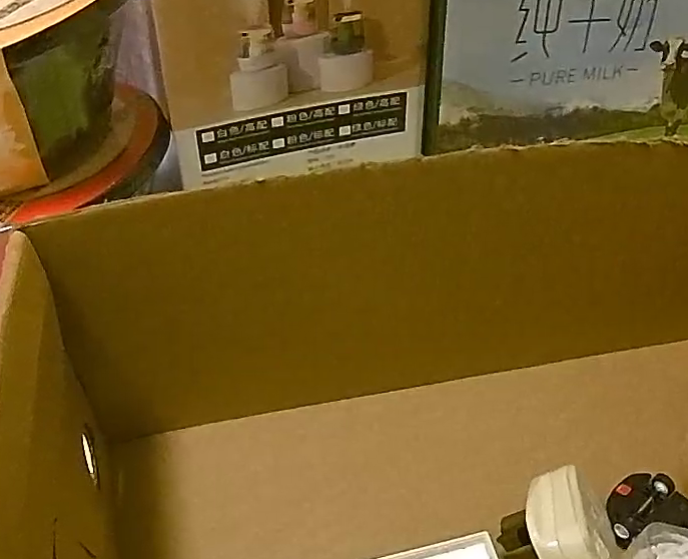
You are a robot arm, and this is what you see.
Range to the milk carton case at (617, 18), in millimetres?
It's about 373 millimetres away.
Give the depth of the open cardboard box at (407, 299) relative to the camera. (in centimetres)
About 30.2 centimetres.
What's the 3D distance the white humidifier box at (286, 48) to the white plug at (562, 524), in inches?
Just about 9.4 inches.
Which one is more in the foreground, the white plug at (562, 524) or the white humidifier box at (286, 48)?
The white plug, it seems.
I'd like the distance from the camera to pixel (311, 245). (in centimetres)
The depth is 27.2 centimetres.
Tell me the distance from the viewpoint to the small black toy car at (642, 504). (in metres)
Roughly 0.273 metres from the viewpoint.
